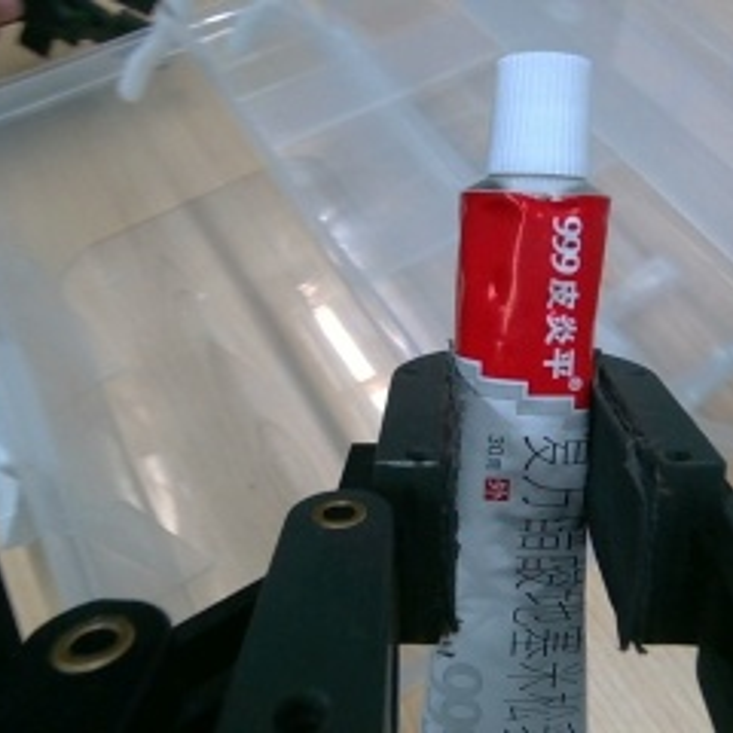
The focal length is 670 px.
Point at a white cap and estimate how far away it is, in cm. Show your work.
Position in the image: (542, 108)
Edges: (538, 174), (542, 52)
Size in the image = √((542 − 538)² + (174 − 52)²) = 122 px
True size ≈ 1.8 cm
Distance = focal length × true size / size in the image = 670 × 1.8 / 122 = 9.9 cm
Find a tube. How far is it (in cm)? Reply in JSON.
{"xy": [526, 398], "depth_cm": 9.4}
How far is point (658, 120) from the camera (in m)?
0.44
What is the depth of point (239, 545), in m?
0.30
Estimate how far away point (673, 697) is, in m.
0.27
